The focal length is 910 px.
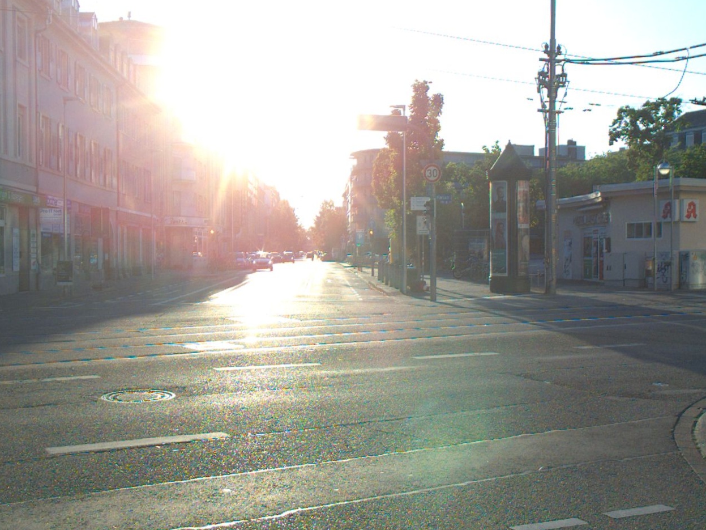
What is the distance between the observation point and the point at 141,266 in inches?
2334

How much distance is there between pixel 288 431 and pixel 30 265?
3149cm

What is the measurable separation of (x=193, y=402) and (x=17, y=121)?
29085 millimetres

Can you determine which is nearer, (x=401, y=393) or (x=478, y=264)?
(x=401, y=393)

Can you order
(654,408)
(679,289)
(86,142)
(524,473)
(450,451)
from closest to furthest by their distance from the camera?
(524,473)
(450,451)
(654,408)
(679,289)
(86,142)

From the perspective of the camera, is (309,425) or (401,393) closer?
(309,425)

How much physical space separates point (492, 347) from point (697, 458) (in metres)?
7.16

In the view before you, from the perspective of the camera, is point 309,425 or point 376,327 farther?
point 376,327

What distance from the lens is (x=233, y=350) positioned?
1390 cm

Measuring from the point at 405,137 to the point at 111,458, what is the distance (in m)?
30.2

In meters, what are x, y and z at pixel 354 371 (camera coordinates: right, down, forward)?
(0.02, 1.27, 11.49)

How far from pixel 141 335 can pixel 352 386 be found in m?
7.55

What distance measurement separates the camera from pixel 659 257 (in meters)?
33.5

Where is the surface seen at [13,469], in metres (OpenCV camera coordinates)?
(-2.41, 1.38, 6.48)

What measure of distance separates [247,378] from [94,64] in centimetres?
3992

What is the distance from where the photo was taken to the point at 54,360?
1289cm

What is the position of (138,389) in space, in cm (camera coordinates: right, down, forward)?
(-238, 131, 1015)

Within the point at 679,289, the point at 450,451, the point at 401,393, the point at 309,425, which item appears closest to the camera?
the point at 450,451

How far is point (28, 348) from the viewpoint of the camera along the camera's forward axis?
47.4 ft

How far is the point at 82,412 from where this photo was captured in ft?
28.0

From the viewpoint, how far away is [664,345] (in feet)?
47.7

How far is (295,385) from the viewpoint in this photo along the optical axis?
10.4 metres

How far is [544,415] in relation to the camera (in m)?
8.70
